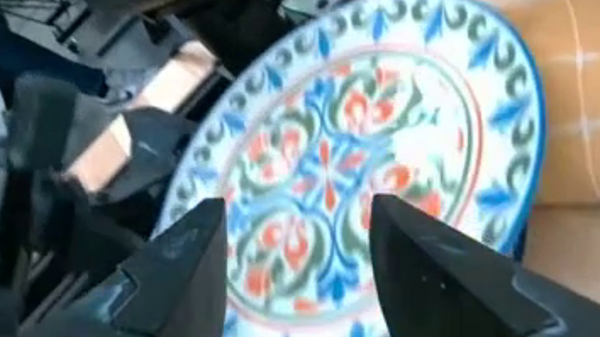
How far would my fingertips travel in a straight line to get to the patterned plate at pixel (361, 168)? 15.6 centimeters
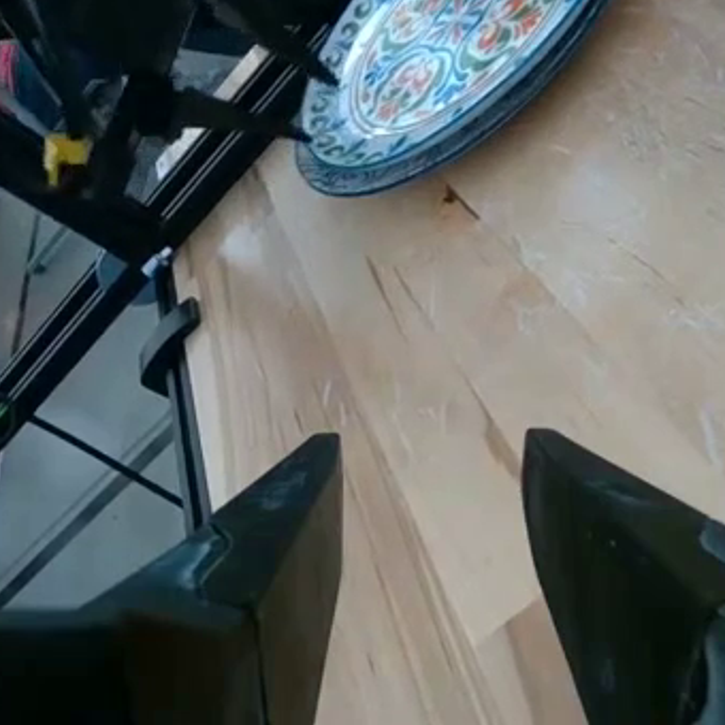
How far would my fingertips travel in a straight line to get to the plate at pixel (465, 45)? 28.1 centimeters
